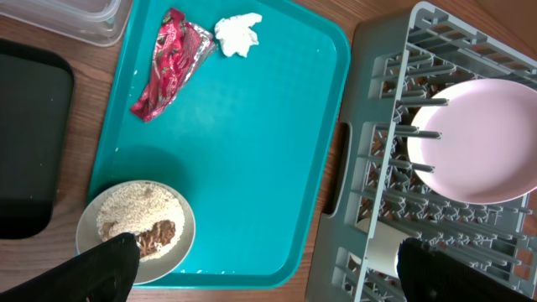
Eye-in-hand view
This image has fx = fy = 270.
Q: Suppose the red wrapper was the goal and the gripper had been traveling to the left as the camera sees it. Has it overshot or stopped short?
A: Stopped short.
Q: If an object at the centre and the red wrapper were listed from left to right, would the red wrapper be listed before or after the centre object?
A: Before.
